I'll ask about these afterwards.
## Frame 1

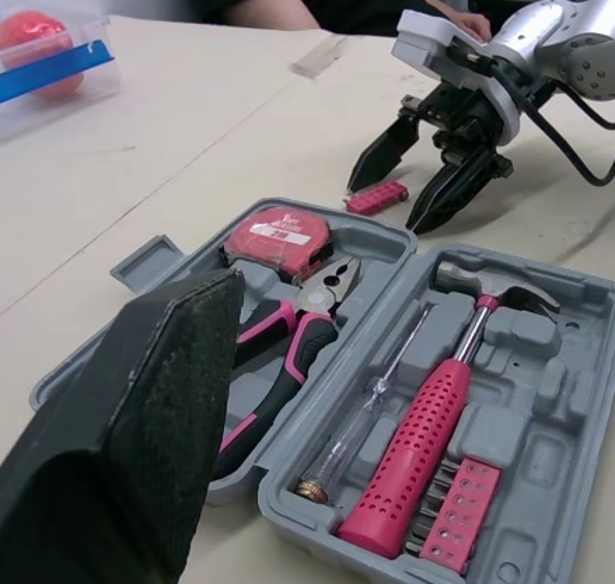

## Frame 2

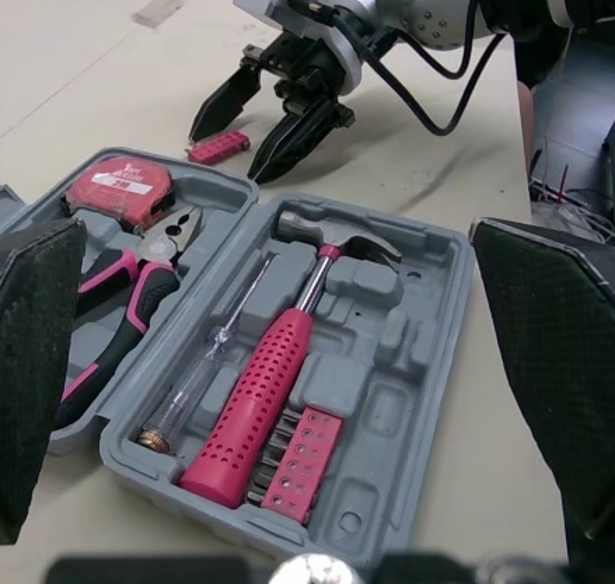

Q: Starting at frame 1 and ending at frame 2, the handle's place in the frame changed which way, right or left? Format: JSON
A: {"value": "left"}
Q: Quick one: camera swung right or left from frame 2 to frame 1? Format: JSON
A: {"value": "left"}
